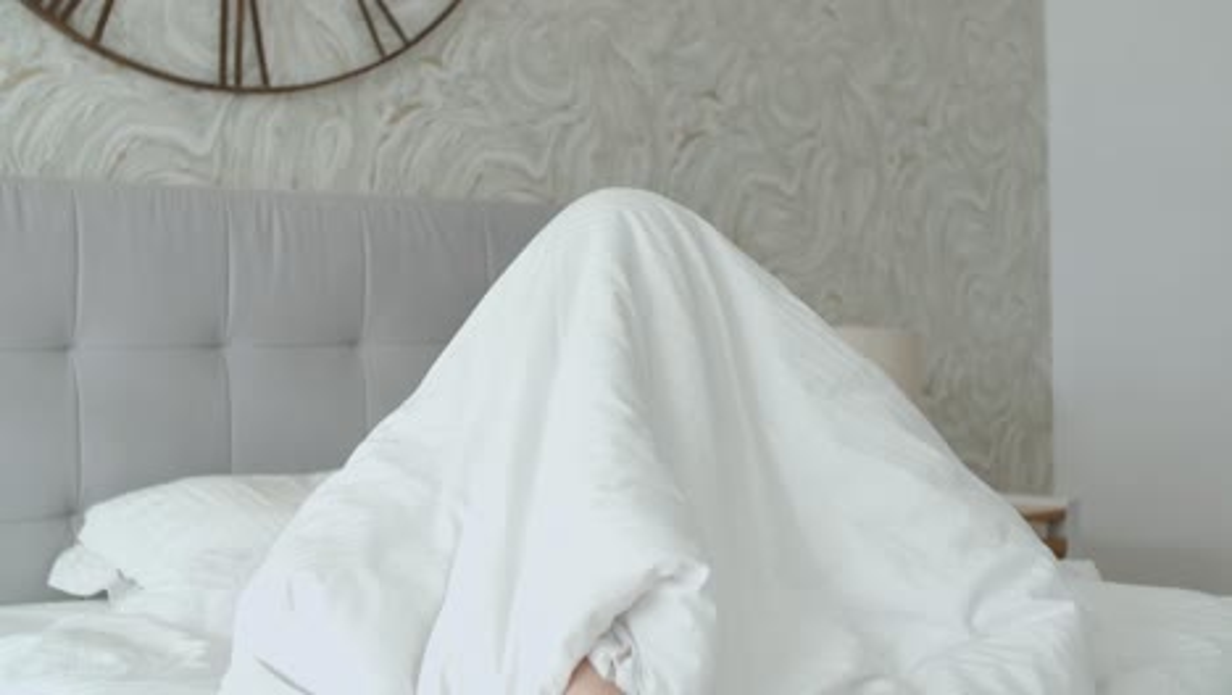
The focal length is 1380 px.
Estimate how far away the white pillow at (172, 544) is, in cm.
188.0
